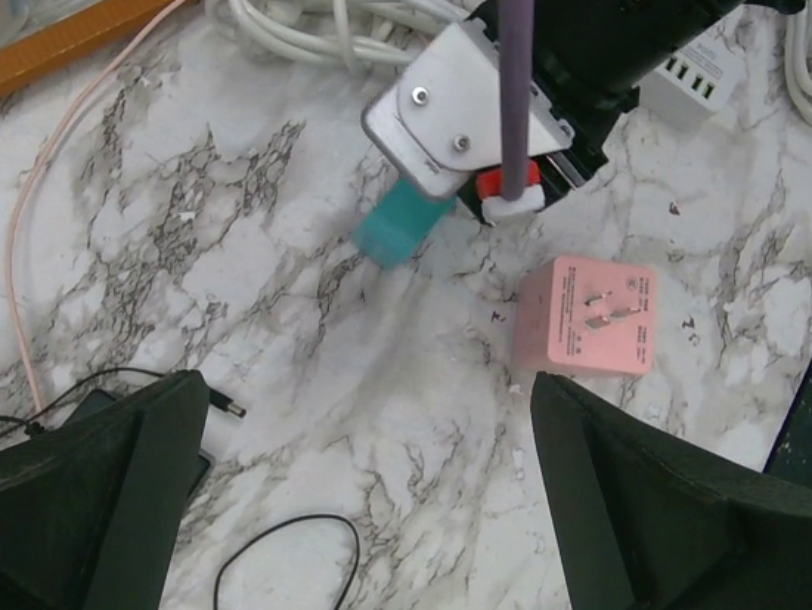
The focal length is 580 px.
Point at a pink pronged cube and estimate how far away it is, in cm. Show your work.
Pixel: (591, 315)
Edge pixels: (516, 310), (654, 321)
Span in pixels = √((654 − 516)² + (321 − 310)²) = 138 px
Real span ≈ 7.9 cm
Distance from the camera = focal length × real span ÷ span in pixels = 580 × 7.9 ÷ 138 = 33.2 cm
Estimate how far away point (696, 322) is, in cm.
38.9
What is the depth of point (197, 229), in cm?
33.8
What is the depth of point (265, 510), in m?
0.324
